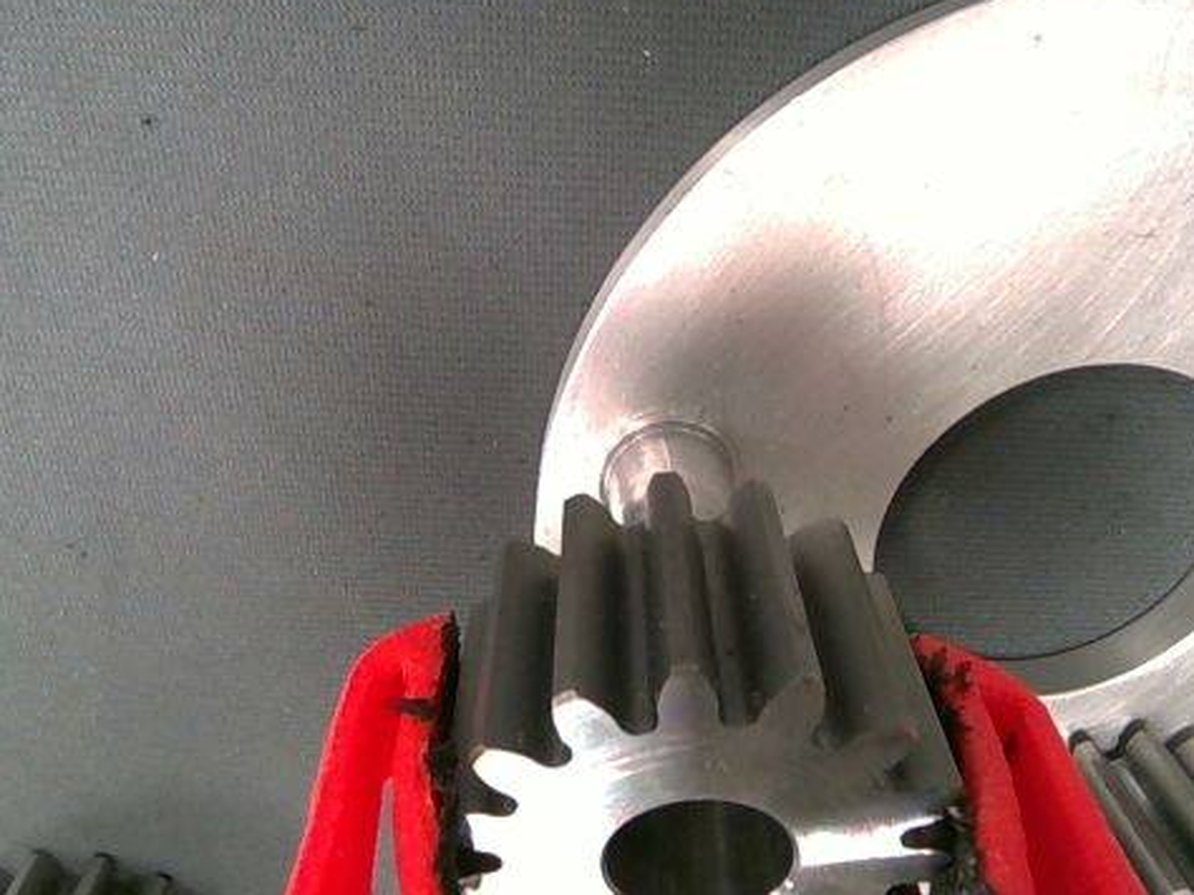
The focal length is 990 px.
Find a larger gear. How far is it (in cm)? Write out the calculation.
Pixel: (709, 785)
Opposite edges: (459, 746), (940, 731)
Span in the image = √((940 - 459)² + (746 - 731)²) = 481 px
Physical span ≈ 3.8 cm
Depth = focal length · physical span / span in the image = 990 · 3.8 / 481 = 7.8 cm
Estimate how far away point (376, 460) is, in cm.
12.5
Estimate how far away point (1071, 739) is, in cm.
14.1
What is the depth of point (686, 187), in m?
0.107
